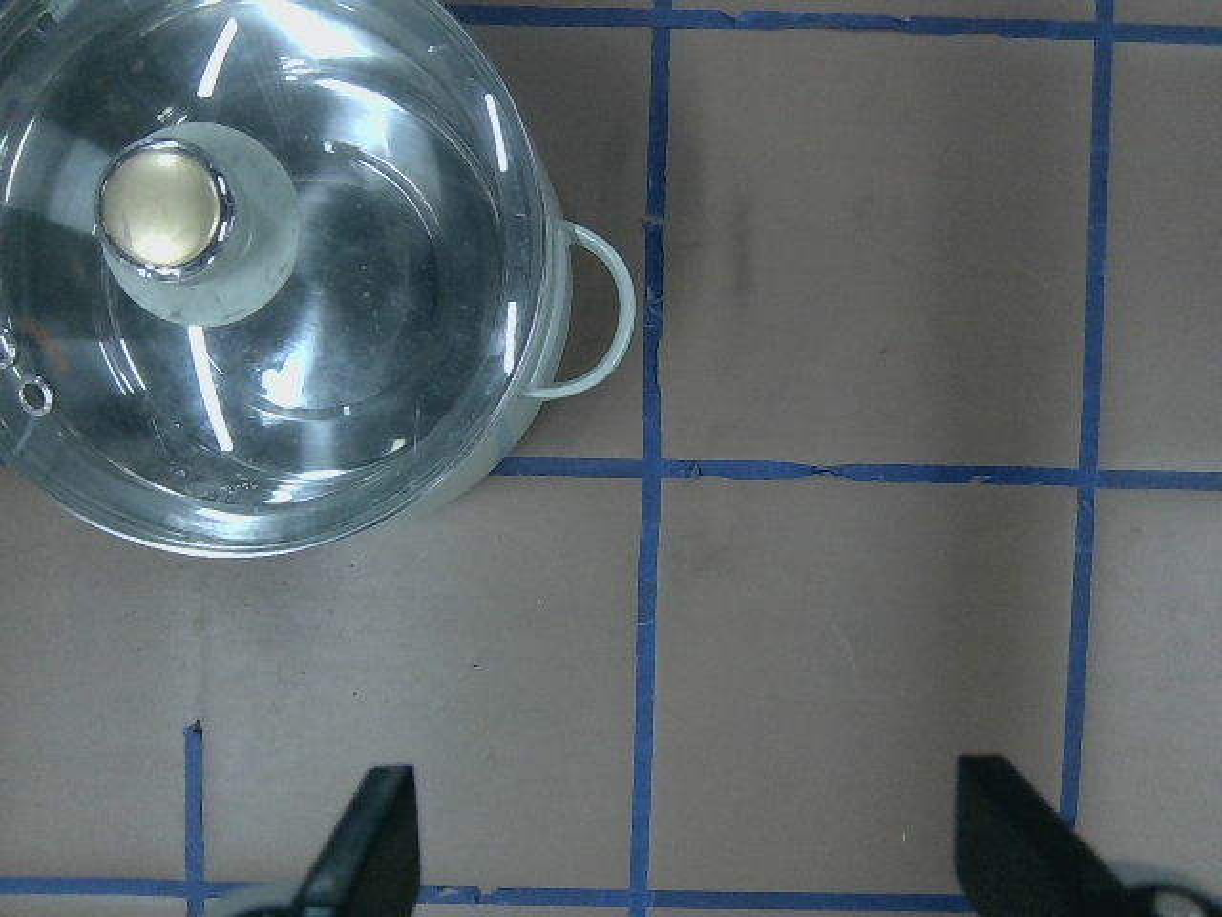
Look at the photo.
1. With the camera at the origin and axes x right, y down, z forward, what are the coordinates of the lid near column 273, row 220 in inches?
(-4.6, -3.2, 11.9)
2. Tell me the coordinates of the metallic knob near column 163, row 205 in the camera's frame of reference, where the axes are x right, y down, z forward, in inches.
(-5.6, -3.1, 10.9)
